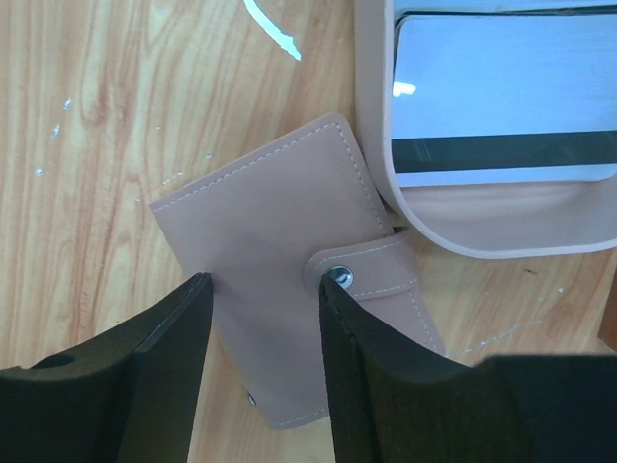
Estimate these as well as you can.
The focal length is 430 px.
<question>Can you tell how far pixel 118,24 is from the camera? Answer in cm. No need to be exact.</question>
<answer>The depth is 14 cm.</answer>
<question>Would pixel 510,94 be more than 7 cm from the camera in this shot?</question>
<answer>yes</answer>
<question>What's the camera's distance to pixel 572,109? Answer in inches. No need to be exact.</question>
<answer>6 in or so.</answer>
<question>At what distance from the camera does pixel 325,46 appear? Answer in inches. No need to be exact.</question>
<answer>6 in.</answer>
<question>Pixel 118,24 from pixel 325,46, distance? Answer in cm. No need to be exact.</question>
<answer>They're about 7 cm apart.</answer>
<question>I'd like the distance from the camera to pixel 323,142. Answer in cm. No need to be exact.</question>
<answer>About 14 cm.</answer>
